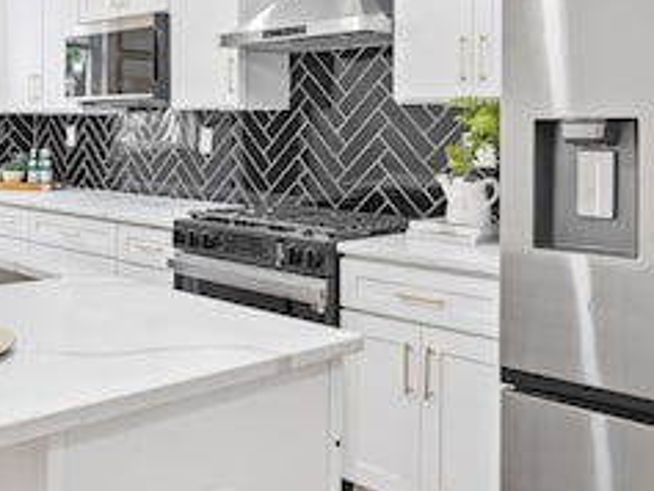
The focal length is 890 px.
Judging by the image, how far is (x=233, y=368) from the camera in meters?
1.45

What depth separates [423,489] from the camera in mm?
2918

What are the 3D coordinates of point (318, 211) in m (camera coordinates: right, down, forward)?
(-0.05, -0.15, 3.78)

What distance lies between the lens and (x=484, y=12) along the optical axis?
294 cm

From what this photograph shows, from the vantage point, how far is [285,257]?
317 centimetres

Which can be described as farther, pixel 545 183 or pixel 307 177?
pixel 307 177

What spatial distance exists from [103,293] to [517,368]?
1038 mm

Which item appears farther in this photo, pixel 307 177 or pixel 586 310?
pixel 307 177

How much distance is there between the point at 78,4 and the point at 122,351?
349 cm

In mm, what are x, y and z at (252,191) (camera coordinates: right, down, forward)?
(-362, -259, 4230)

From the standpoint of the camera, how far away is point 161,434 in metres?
1.40

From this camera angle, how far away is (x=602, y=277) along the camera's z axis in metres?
2.19

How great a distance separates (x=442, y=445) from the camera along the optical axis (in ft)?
9.36

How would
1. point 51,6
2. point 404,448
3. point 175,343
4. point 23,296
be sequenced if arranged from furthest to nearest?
point 51,6, point 404,448, point 23,296, point 175,343

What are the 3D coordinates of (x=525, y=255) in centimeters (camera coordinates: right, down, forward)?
(47, 1, 231)

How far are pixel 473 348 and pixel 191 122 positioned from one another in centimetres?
228

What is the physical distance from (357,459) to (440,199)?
1.02 metres

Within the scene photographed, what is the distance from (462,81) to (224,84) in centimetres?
120

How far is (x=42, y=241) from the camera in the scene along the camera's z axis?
438cm

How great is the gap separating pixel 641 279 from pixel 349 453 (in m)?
1.32

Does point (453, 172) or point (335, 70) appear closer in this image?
point (453, 172)

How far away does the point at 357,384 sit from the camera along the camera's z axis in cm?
307

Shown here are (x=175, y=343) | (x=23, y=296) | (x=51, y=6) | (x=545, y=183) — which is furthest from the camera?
(x=51, y=6)
